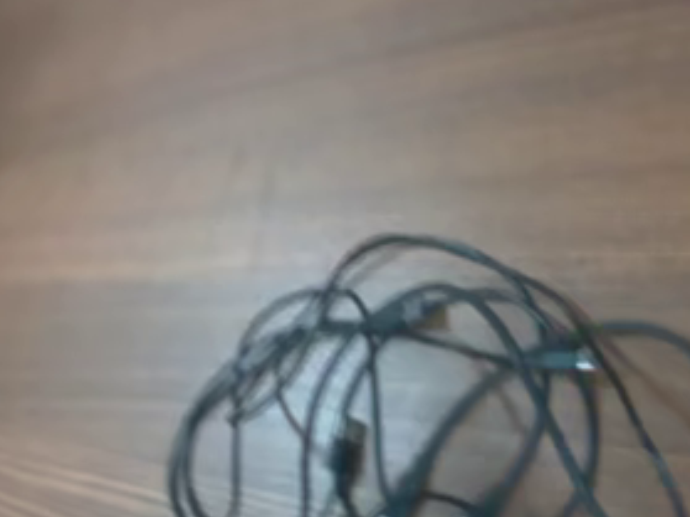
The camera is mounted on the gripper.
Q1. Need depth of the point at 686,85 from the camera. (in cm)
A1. About 40 centimeters.

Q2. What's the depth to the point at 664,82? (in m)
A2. About 0.41 meters.

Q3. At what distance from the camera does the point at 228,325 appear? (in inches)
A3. About 20 inches.

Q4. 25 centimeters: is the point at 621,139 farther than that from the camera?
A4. Yep.

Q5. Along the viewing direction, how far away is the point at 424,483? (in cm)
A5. About 39 centimeters.

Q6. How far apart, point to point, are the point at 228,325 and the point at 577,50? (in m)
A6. About 0.26 meters.

